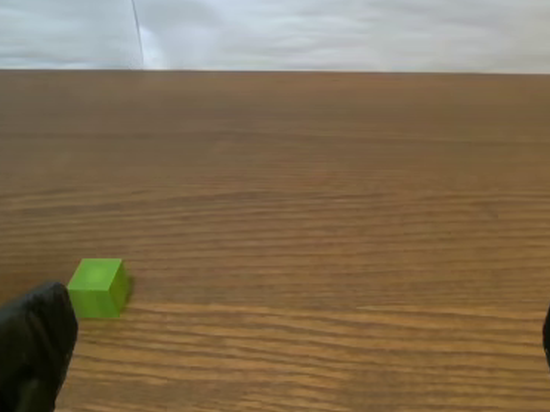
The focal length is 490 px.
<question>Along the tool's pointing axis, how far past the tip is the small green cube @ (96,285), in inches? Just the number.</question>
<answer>6</answer>
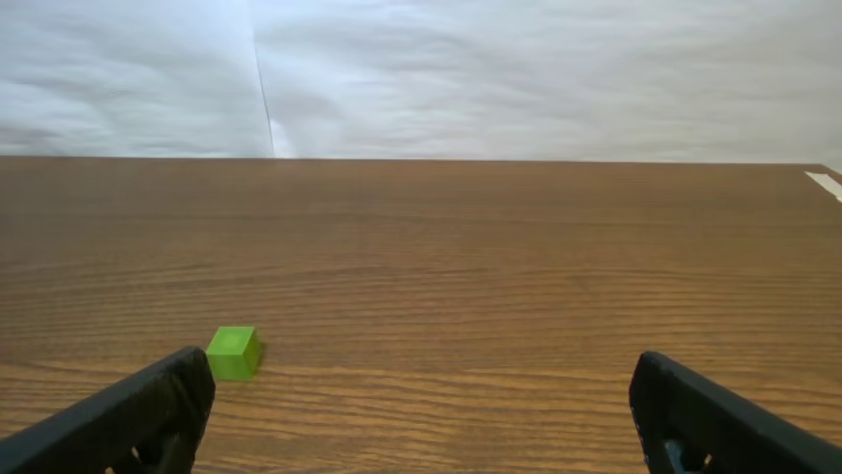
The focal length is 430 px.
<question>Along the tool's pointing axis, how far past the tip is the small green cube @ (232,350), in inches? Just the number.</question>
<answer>6</answer>
